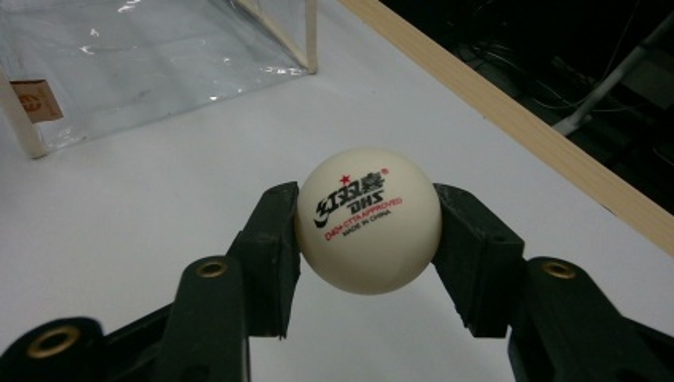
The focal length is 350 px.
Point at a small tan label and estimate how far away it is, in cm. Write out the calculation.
Pixel: (29, 101)
Edges: (28, 82), (48, 120)
Size in the image = √((48 - 28)² + (120 - 82)²) = 43 px
True size ≈ 2.8 cm
Depth = focal length × true size / size in the image = 350 × 2.8 / 43 = 22.8 cm
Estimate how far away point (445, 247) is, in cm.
8.8
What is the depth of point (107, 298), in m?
0.20
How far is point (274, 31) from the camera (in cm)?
38.9
